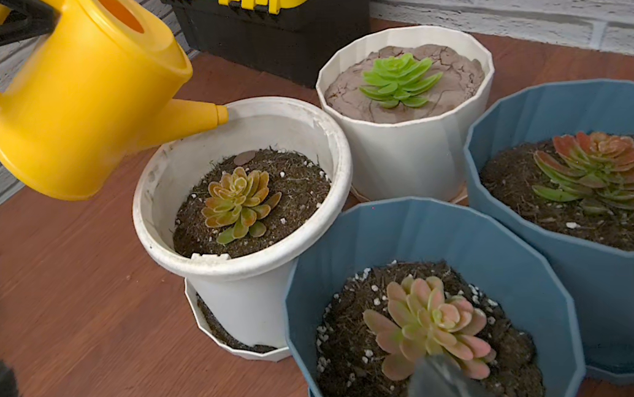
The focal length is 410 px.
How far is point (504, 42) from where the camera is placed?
612 mm

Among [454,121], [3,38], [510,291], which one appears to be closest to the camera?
[3,38]

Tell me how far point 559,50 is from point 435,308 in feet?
1.49

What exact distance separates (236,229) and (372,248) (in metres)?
0.10

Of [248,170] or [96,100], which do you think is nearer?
[96,100]

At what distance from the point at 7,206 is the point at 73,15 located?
51.3 cm

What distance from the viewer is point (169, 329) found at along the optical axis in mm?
395

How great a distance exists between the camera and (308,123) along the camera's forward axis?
1.123 feet

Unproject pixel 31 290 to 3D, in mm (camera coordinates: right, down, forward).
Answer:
(-351, 109, 457)

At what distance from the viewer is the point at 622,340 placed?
31.4cm

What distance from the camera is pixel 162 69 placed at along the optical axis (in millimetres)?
232

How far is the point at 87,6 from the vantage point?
206 millimetres

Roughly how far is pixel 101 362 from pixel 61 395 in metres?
0.04

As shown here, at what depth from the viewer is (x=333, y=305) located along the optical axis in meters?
0.30

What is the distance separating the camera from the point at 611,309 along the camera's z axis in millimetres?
286

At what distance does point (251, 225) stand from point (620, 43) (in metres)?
0.51

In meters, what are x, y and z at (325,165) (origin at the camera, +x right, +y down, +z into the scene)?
(0.003, -0.026, 0.340)

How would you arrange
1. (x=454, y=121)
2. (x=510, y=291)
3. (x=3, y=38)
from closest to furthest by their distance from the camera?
1. (x=3, y=38)
2. (x=510, y=291)
3. (x=454, y=121)

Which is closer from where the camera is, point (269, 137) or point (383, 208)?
point (383, 208)

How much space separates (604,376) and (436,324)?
0.13 metres

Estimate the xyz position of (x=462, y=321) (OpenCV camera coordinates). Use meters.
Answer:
(0.074, 0.060, 0.258)

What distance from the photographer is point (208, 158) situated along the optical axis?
0.38 m

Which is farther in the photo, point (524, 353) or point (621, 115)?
point (621, 115)
